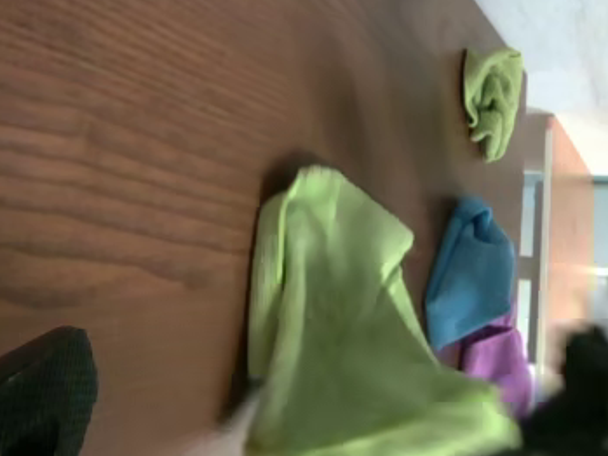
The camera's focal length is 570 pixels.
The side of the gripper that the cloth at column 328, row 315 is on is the left.
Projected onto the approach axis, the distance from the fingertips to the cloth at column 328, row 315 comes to 8.3 in.
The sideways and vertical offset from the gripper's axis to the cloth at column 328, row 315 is 0.5 in to the left and 7.0 in down.
